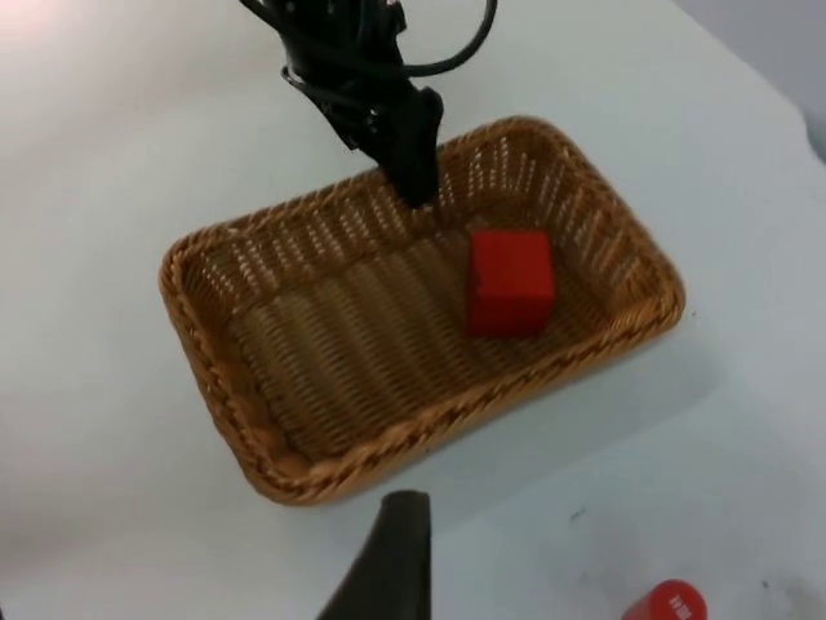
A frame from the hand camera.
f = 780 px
Q: The cube located at 513,279 less wide than 3.1 cm?
A: No
Q: Let me know the length of the basket located at 182,324.
A: Roughly 29.8 cm
Q: Please determine how far apart the cube located at 513,279 and the basket located at 182,324 are.
A: Roughly 20.1 cm
